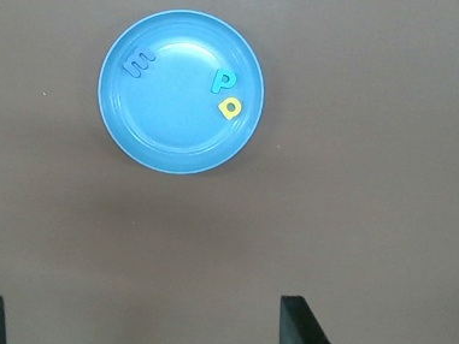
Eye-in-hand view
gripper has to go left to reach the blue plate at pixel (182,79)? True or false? False
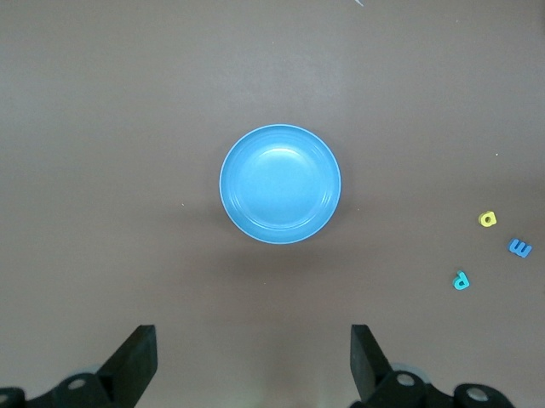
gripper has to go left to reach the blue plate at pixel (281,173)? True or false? False
